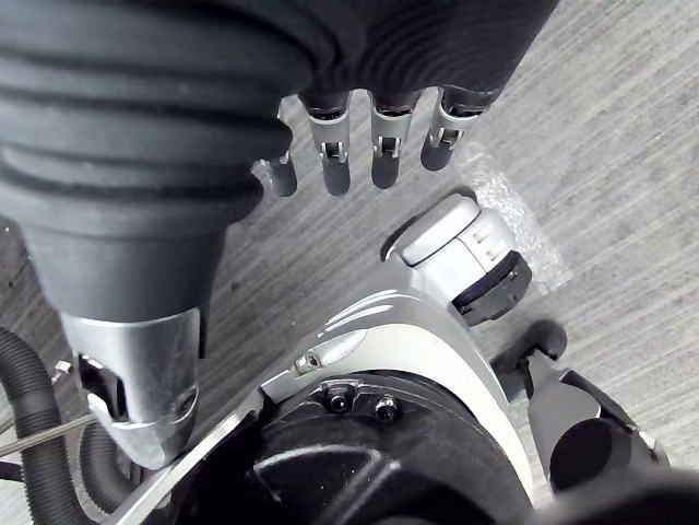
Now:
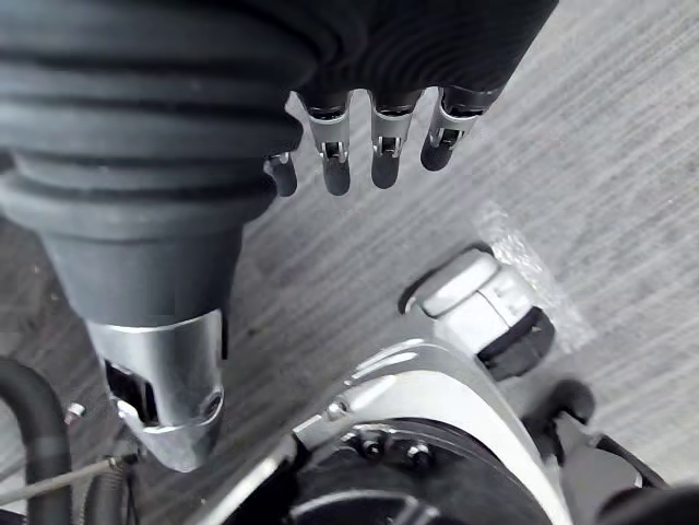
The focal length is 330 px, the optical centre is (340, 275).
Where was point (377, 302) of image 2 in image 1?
[359, 252]
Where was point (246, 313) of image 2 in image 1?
[228, 267]
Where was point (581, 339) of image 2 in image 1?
[558, 281]
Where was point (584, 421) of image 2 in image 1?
[556, 358]
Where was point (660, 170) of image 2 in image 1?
[651, 103]
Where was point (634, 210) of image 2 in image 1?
[620, 148]
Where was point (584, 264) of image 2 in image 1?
[567, 205]
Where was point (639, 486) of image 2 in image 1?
[598, 417]
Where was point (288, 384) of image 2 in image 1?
[276, 334]
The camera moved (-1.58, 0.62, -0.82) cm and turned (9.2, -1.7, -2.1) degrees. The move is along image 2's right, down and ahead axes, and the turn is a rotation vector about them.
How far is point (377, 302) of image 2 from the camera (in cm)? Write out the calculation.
Match in image 1: (359, 252)
Lens distortion: small
Without the rotation = (359, 252) rotated by (-9.2, 1.7, 2.1) degrees = (369, 306)
Shift in x = 369 - 377 = -8 px, too small to triangulate
Estimated depth ≈ 63.0 cm
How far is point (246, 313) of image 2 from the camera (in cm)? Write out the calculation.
Match in image 1: (228, 267)
Lens distortion: small
Without the rotation = (228, 267) rotated by (-9.2, 1.7, 2.1) degrees = (237, 316)
Shift in x = 237 - 246 = -9 px, too small to triangulate
Estimated depth ≈ 72.0 cm
